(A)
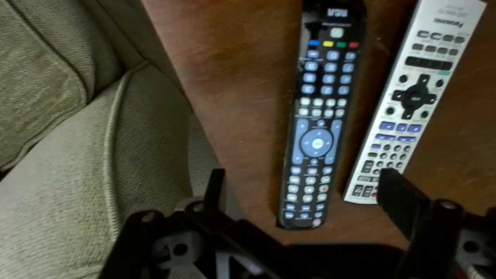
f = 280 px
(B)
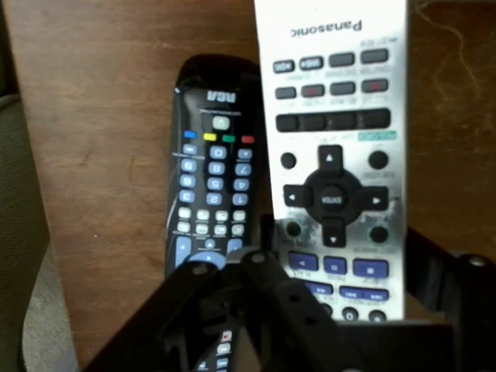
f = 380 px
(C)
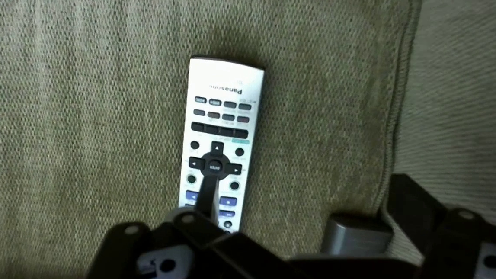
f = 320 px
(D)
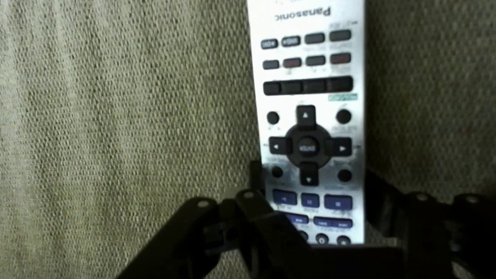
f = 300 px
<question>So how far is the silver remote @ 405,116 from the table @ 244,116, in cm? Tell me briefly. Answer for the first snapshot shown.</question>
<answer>Estimated: 14 cm.</answer>
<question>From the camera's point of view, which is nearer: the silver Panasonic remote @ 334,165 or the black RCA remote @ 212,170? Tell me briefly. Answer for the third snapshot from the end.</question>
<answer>the silver Panasonic remote</answer>
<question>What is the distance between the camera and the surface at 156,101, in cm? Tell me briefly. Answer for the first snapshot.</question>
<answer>That's 42 cm.</answer>
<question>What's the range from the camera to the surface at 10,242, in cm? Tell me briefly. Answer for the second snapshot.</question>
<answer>32 cm.</answer>
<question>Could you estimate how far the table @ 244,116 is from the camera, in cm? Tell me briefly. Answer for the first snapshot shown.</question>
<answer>Its depth is about 25 cm.</answer>
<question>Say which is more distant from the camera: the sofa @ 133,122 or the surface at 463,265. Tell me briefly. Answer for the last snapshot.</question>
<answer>The sofa @ 133,122 is deeper.</answer>
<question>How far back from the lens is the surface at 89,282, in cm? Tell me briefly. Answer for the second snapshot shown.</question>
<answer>The surface at 89,282 sits about 25 cm away.</answer>
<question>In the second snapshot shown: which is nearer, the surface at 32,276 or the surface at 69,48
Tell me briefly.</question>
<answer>The surface at 69,48 is in front.</answer>
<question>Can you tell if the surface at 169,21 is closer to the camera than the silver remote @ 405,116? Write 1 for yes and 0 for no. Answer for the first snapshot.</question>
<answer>1</answer>
